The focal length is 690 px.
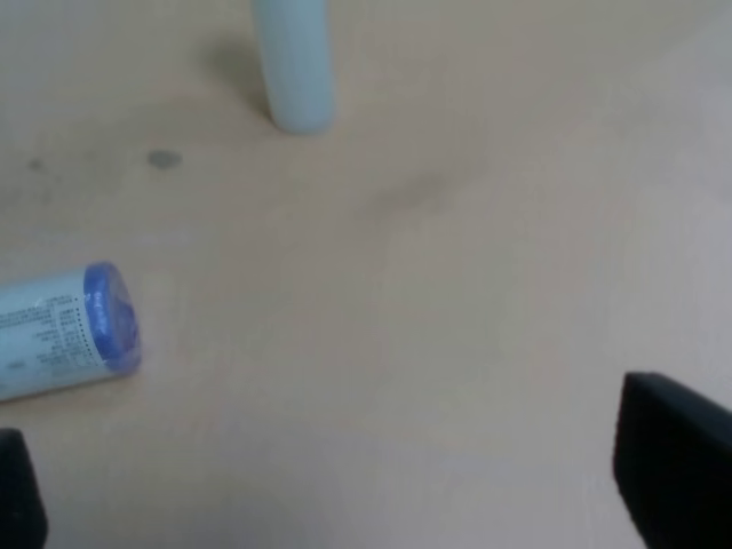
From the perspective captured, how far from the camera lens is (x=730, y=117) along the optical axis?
0.38 meters

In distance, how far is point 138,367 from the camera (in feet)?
0.98

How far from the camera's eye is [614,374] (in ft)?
0.95

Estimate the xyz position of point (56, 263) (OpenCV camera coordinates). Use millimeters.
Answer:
(-147, -3, 335)

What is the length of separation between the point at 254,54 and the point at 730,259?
0.955ft

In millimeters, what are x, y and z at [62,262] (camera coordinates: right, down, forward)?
(-144, -4, 335)

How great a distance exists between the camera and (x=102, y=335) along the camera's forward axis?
272 mm

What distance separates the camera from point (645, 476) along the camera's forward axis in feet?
0.33

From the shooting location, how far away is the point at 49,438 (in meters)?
0.28

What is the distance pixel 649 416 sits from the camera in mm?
101

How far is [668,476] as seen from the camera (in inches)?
3.79
